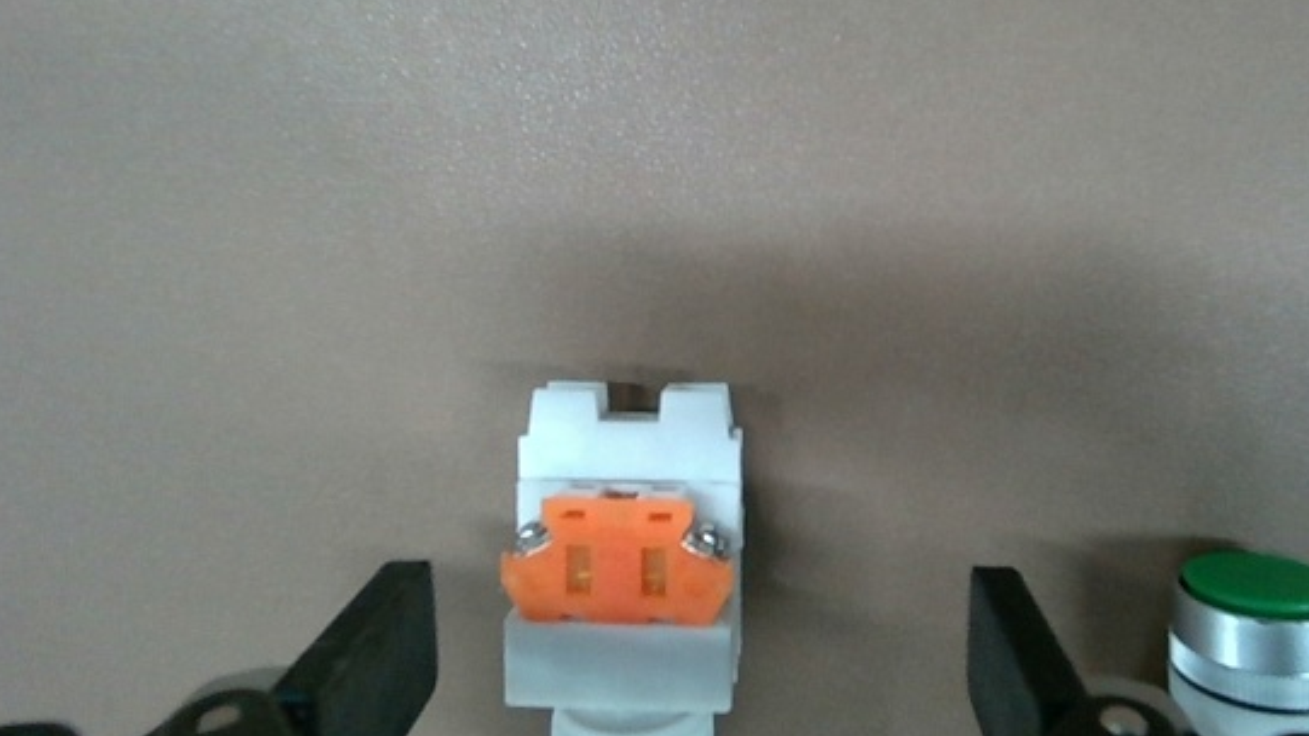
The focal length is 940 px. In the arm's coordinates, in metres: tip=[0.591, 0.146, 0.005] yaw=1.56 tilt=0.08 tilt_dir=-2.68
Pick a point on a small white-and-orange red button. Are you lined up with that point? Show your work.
Small white-and-orange red button: at (623, 562)
Going straight down, the gripper lands at: (701, 621)
Error right in the picture ≈ -0.011 m
Error up in the picture ≈ 0.015 m
Picture right, in the arm's axes = (cos(yaw), sin(yaw)) = (cos(1.56), sin(1.56)) = (0.011, 1.000)
Picture up, in the arm's axes = (-sin(yaw), cos(yaw)) = (-1.000, 0.011)
Move = error right * picture right + error up * picture up = -0.011 * (0.011, 1.000) + 0.015 * (-1.000, 0.011) = (-0.015, -0.011) m
New position = tip + move = (0.591, 0.146) + (-0.015, -0.011) = (0.576, 0.135) m
Length of the move = sqrt((-0.015)^2 + (-0.011)^2) = 0.019 m
Lined up (within 0.02 m)? 0.019 < 0.02, so yes
